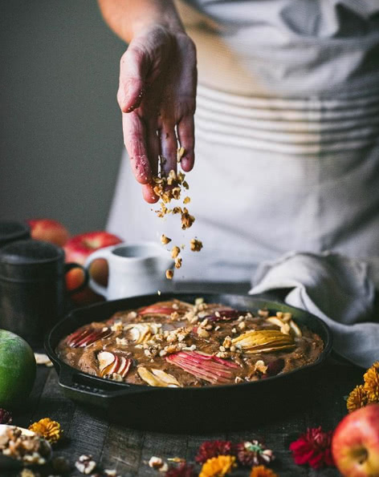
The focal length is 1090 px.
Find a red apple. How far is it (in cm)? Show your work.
Position in the image: (80, 256)
Opposite edges: (79, 304), (94, 232)
Size in pixels = sqrt((94 - 79)^2 + (304 - 232)^2) = 74 px
Physical size ≈ 9.1 cm
Distance from the camera = focal length * physical size / size in pixels = 1090 * 9.1 / 74 = 134.0 cm
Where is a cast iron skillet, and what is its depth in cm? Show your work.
Position in the image: (187, 399)
Opposite edges: (57, 370), (312, 382)
Size in pixels = sqrt((312 - 57)^2 + (382 - 370)^2) = 255 px
Physical size ≈ 21.7 cm
Distance from the camera = focal length * physical size / size in pixels = 1090 * 21.7 / 255 = 92.8 cm
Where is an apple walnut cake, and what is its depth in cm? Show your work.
Position in the image: (189, 345)
Opposite edges: (57, 349), (322, 342)
Size in pixels = sqrt((322 - 57)^2 + (349 - 342)^2) = 265 px
Physical size ≈ 24.5 cm
Distance from the camera = focal length * physical size / size in pixels = 1090 * 24.5 / 265 = 100.8 cm
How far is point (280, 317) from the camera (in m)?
1.083
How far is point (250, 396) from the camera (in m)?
0.921
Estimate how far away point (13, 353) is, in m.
0.987
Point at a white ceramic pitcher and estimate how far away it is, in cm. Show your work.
Position in the image: (132, 269)
Opposite edges: (87, 268), (173, 265)
Size in pixels = sqrt((173 - 87)^2 + (268 - 265)^2) = 86 px
Physical size ≈ 9.4 cm
Distance from the camera = focal length * physical size / size in pixels = 1090 * 9.4 / 86 = 119.1 cm
